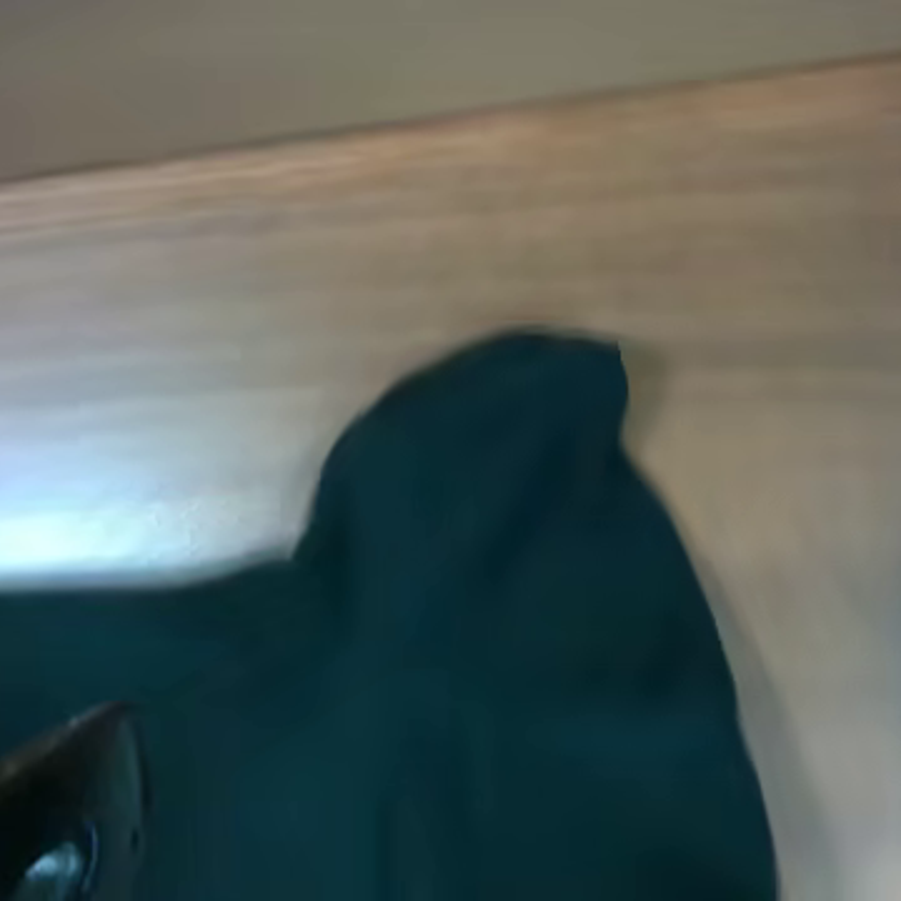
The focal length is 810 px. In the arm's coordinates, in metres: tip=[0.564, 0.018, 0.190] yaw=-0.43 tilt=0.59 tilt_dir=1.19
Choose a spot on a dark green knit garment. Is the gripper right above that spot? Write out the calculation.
Dark green knit garment: pixel (429, 697)
Spot straight below the gripper: (571, 635)
Offset right in the picture ≈ -0.050 m
Offset up in the picture ≈ -0.022 m
Picture right, in the arm's axes = (cos(yaw), sin(yaw)) = (cos(-0.43), sin(-0.43)) = (0.909, -0.417)
Picture up, in the arm's axes = (-sin(yaw), cos(yaw)) = (0.417, 0.909)
Move = offset right · picture right + offset up · picture up = -0.050 · (0.909, -0.417) + (-0.022) · (0.417, 0.909) = (-0.055, 0.001) m
Target = tip + move = (0.564, 0.018) + (-0.055, 0.001) = (0.509, 0.019) m
Length of the move = √((-0.055)² + 0.001²) = 0.055 m
Lined up (within 0.02 m)? 0.055 ≥ 0.02, so no
